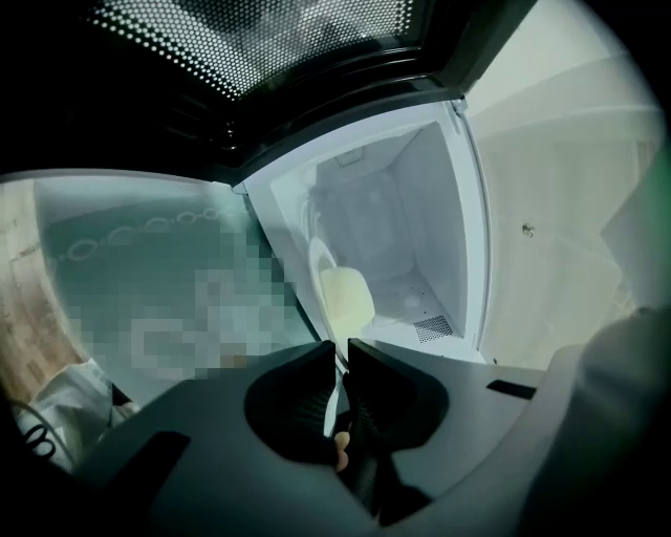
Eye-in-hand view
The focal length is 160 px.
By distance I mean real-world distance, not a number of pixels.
Kindly provide the distance between the point at column 392, row 254 and the point at column 444, row 305. Reply in plain English. Answer: Close to 204 mm.
Range to the point at column 473, row 198? Reply in plain English. Answer: 127 mm.
If I'm looking through this camera, how far away is the point at column 429, row 338? Reply in plain English. Answer: It's 225 mm away.
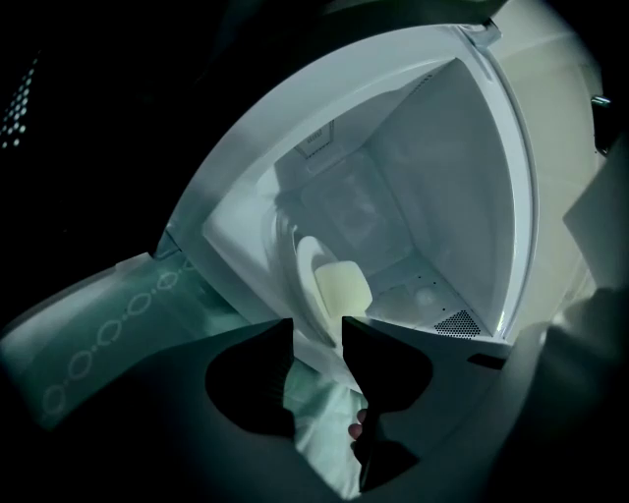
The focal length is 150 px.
Kindly provide the distance between the point at column 315, row 222 and the point at column 211, row 213. Reply in plain English. Answer: Close to 267 mm.
Range to the point at column 326, row 164? Reply in plain English. Answer: 261 mm.
If I'm looking through this camera, how far away is the point at column 315, row 222? Reply in plain English. Answer: It's 329 mm away.
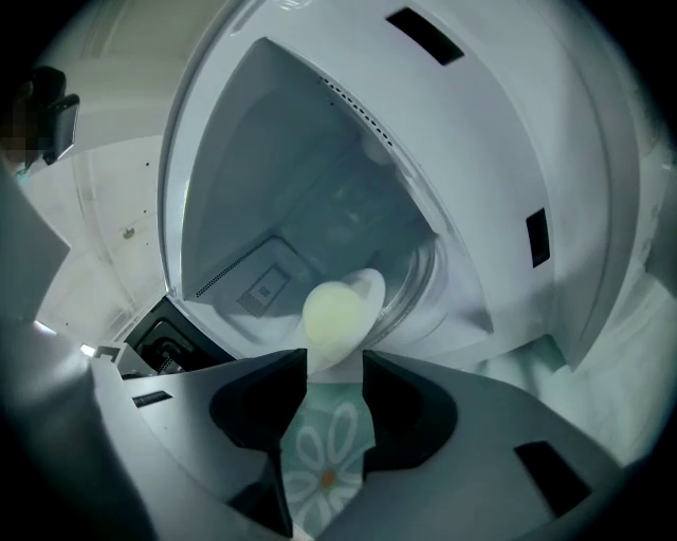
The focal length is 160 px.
Kindly provide the distance between the point at column 379, row 330 and the point at column 372, row 340. Reply in plain English. Answer: Close to 11 mm.
Range to the point at column 330, row 389? Reply in plain English. Answer: 177 mm.
If I'm looking through this camera, how far away is the point at column 284, row 328? Reply in plain English. Answer: It's 281 mm away.
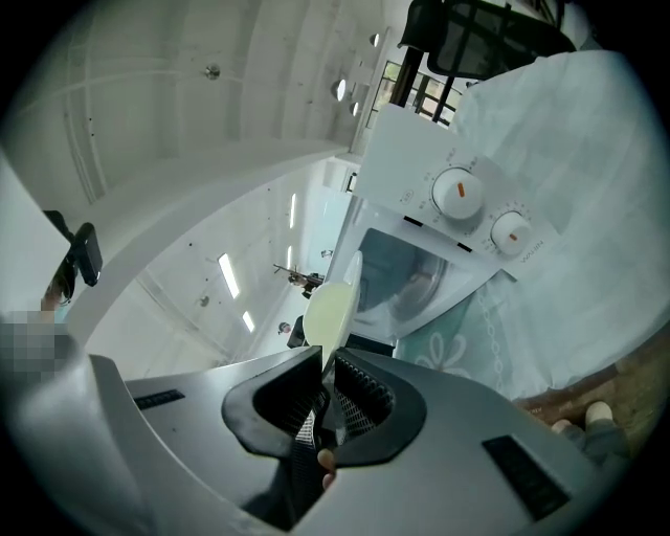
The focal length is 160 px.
Kindly provide the distance between the point at column 193, row 298 and the point at column 360, row 240. Reply in plain English. Answer: Close to 3691 mm.
Range to the point at column 456, row 179? Reply in plain English. Answer: 88 mm.
If I'm looking through this camera, how far away is the point at column 360, row 372? Reply in plain English. Answer: It's 75 mm away.
